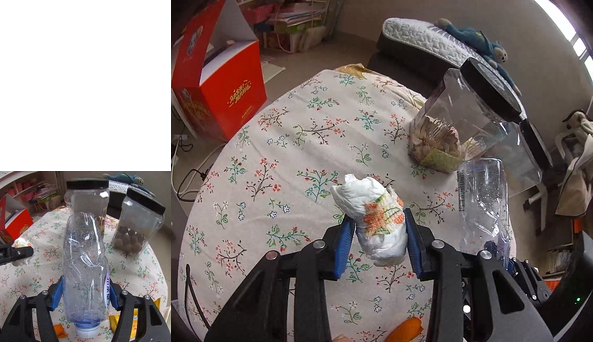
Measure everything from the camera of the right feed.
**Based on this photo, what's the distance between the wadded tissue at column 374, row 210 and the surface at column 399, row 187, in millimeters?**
Close to 130 mm.

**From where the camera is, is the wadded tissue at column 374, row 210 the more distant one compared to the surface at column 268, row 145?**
no

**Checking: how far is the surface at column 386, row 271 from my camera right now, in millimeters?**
Its depth is about 172 mm.

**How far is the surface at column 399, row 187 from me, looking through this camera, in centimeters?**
22 cm.

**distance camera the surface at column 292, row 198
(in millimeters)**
Close to 174 mm.

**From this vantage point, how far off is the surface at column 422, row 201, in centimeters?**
It's about 22 cm away.

